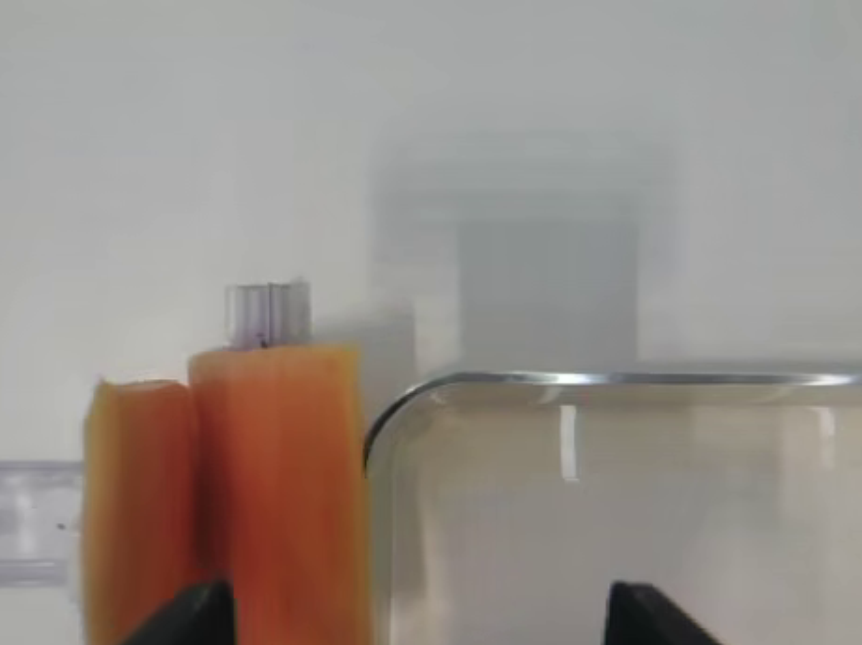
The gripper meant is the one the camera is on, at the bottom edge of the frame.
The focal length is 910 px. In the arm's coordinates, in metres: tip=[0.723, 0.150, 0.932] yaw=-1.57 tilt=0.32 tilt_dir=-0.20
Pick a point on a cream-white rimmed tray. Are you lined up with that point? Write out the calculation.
Cream-white rimmed tray: pixel (431, 397)
Spot straight below the gripper: (383, 479)
Gap right in the image ≈ 0.014 m
Gap up in the image ≈ 0.023 m
Image right, in the arm's axes = (cos(yaw), sin(yaw)) = (cos(-1.57), sin(-1.57)) = (0.001, -1.000)
Image up, in the arm's axes = (-sin(yaw), cos(yaw)) = (1.000, 0.001)
Move = gap right * image right + gap up * image up = 0.014 * (0.001, -1.000) + 0.023 * (1.000, 0.001) = (0.023, -0.014) m
New position = tip + move = (0.723, 0.150) + (0.023, -0.014) = (0.746, 0.136) m
Length of the move = sqrt(0.023^2 + (-0.014)^2) = 0.027 m
Lined up (within 0.02 m)? 0.027 >= 0.02, so no
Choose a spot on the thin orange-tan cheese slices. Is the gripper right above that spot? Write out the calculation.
Thin orange-tan cheese slices: pixel (230, 533)
Spot straight below the gripper: (383, 479)
Gap right in the image ≈ -0.038 m
Gap up in the image ≈ -0.007 m
Image right, in the arm's axes = (cos(yaw), sin(yaw)) = (cos(-1.57), sin(-1.57)) = (0.001, -1.000)
Image up, in the arm's axes = (-sin(yaw), cos(yaw)) = (1.000, 0.001)
Move = gap right * image right + gap up * image up = -0.038 * (0.001, -1.000) + (-0.007) * (1.000, 0.001) = (-0.007, 0.038) m
New position = tip + move = (0.723, 0.150) + (-0.007, 0.038) = (0.716, 0.188) m
Length of the move = sqrt((-0.007)^2 + 0.038^2) = 0.039 m
Lined up (within 0.02 m)? 0.039 >= 0.02, so no
